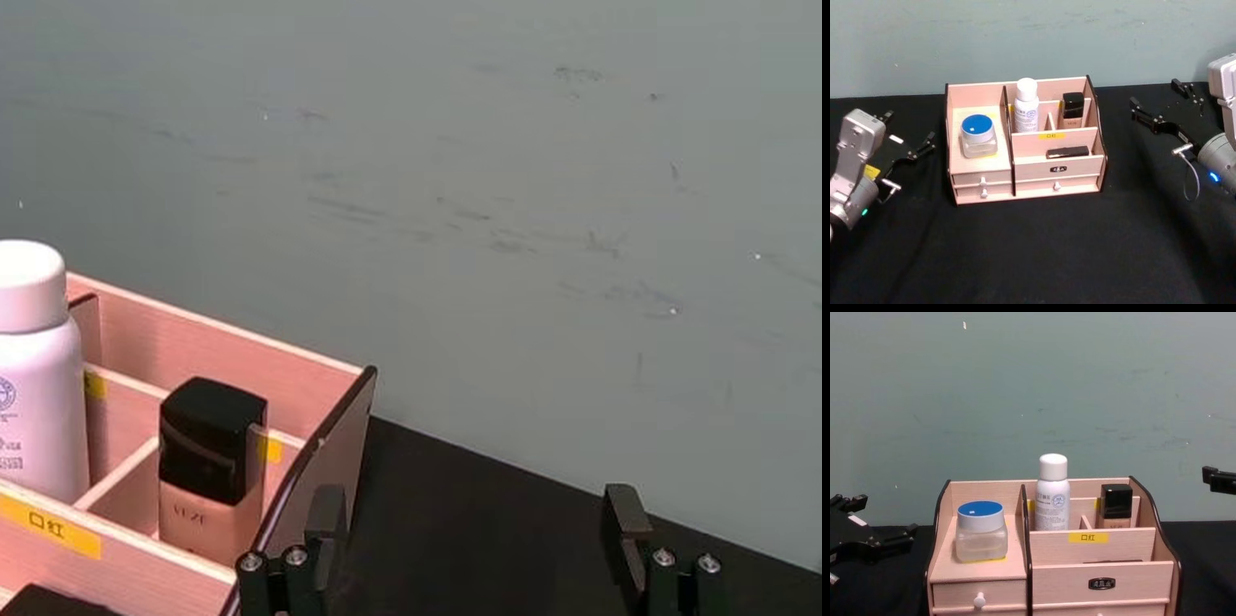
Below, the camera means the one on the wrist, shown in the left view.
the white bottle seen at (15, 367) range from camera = 25.8 cm
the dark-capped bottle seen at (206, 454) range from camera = 26.6 cm
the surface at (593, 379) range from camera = 46.1 cm
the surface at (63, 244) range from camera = 58.4 cm
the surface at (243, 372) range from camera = 34.8 cm
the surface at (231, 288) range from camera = 53.8 cm
